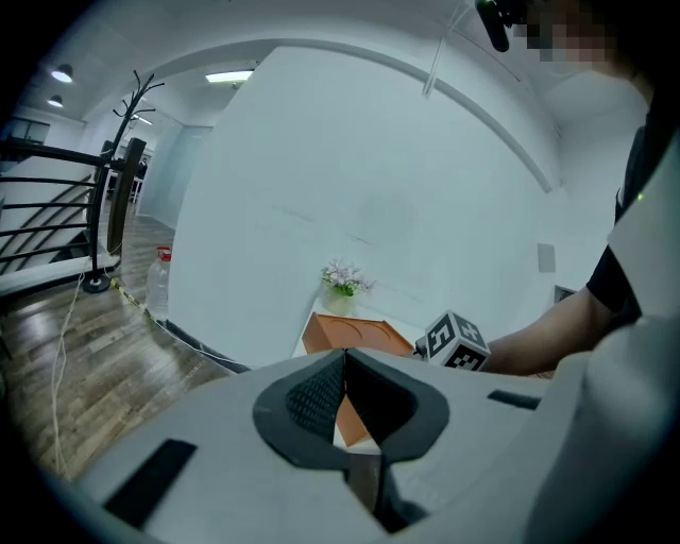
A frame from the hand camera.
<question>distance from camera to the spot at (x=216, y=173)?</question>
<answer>The spot at (x=216, y=173) sits about 65.8 cm away.</answer>
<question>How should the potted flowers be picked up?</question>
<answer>Grip the pot gently and keep it upright, without squeezing the flowers.</answer>
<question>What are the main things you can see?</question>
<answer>Flowers, orange-brown box, patterned cube, plastic bottle, coat rack, railing, person's arm</answer>
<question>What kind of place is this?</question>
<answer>Indoor room with white walls and wood-look floor</answer>
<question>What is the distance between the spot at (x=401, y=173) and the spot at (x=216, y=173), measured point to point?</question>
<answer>They're about 95.9 cm apart.</answer>
